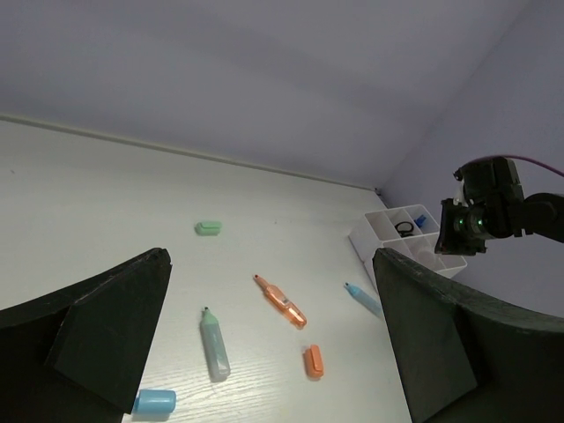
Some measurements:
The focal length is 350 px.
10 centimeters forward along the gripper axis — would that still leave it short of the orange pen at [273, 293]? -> Yes
